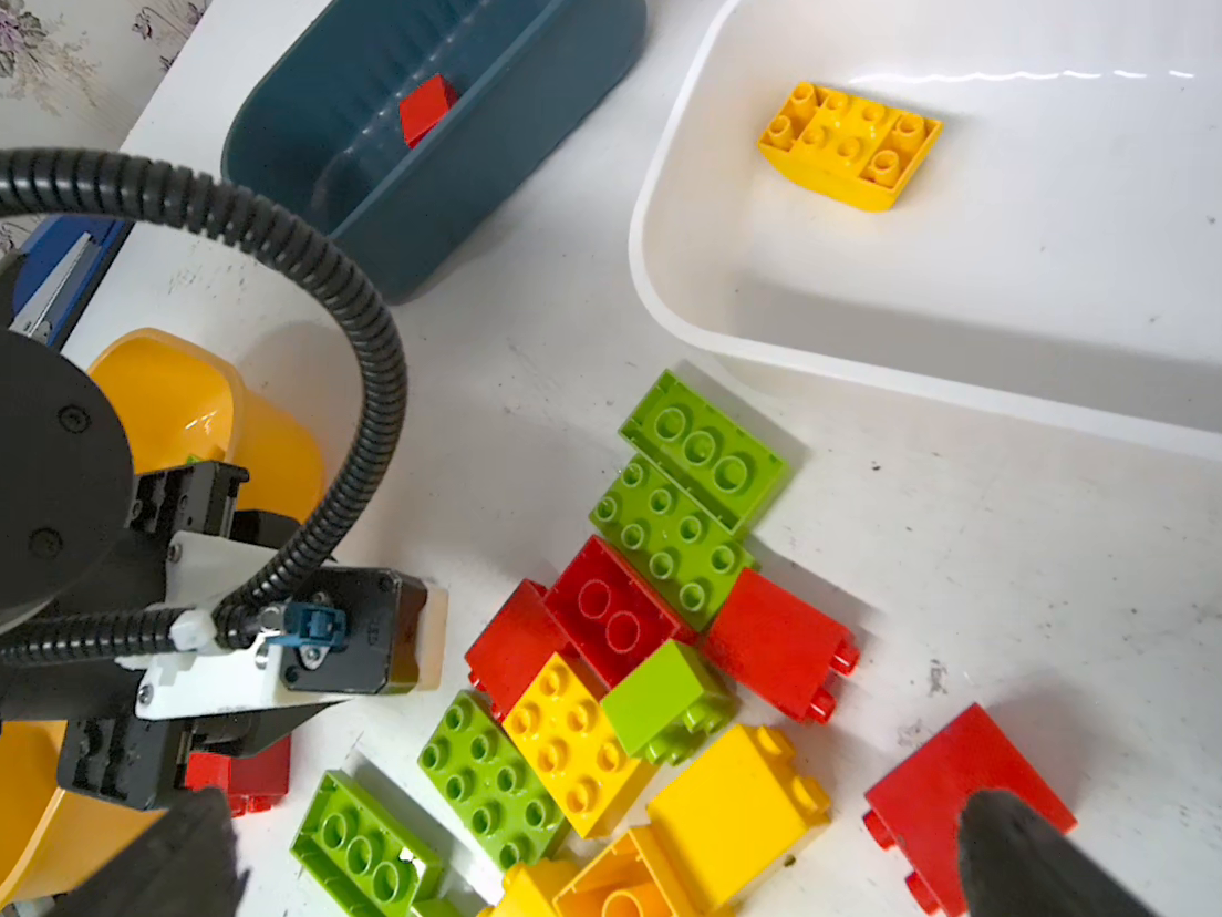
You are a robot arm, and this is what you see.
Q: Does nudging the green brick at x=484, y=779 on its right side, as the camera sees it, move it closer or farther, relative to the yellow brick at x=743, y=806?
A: farther
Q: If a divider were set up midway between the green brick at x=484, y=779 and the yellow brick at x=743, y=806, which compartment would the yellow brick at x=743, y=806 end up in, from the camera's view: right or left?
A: right
